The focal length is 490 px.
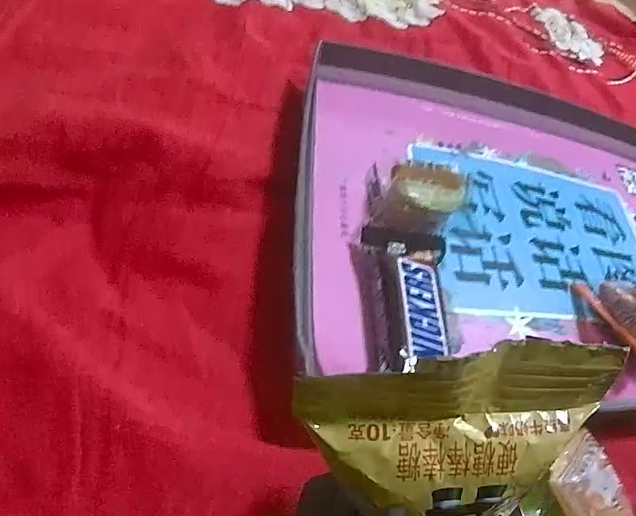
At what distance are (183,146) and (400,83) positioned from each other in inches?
5.92

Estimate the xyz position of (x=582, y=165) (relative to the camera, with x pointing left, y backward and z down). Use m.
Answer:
(-0.188, -0.312, -0.072)

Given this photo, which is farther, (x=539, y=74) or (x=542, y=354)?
(x=539, y=74)

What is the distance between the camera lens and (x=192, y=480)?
0.148m

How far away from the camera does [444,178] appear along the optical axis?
9.07 inches

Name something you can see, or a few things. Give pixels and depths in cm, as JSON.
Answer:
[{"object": "gold candy packet", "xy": [455, 425], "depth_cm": 5.8}, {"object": "small gold-wrapped sweet", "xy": [424, 189], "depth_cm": 22.6}]

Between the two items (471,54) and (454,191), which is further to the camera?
(471,54)

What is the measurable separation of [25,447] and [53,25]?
274 mm

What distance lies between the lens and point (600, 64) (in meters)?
0.424

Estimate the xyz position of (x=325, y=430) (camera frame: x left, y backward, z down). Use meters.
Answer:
(0.000, -0.064, 0.023)

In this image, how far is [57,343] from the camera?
16.3cm

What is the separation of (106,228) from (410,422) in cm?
18.7

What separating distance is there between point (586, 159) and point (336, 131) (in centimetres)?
19.3

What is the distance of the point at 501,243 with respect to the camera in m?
0.248

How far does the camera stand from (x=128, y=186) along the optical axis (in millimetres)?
218

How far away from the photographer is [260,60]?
290mm

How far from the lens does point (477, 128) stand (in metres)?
0.305

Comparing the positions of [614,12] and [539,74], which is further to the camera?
[614,12]
